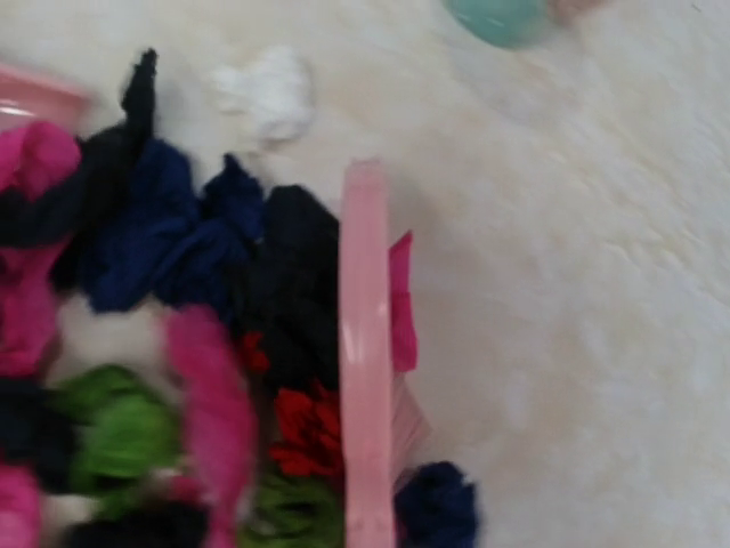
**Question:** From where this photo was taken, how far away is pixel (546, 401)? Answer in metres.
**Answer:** Roughly 0.260 m from the viewpoint.

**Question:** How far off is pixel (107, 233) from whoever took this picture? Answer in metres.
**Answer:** That's 0.184 m.

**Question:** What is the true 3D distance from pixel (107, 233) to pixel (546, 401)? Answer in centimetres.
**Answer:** They're about 20.1 cm apart.

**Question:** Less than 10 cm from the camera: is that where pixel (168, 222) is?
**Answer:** No

